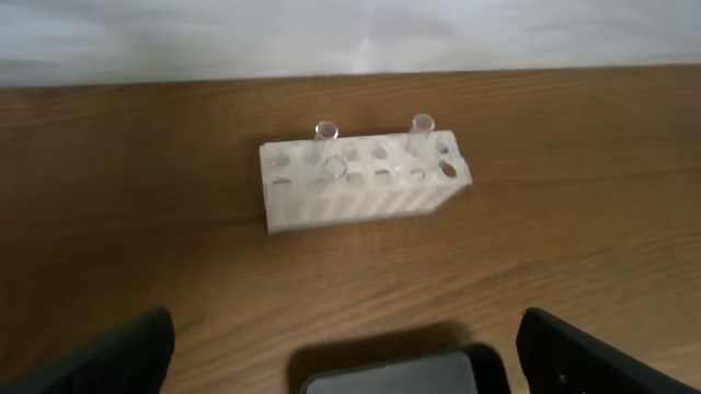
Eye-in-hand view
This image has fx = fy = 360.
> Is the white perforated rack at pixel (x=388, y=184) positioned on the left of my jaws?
no
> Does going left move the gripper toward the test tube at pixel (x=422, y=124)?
no
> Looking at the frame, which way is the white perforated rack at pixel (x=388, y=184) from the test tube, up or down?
down
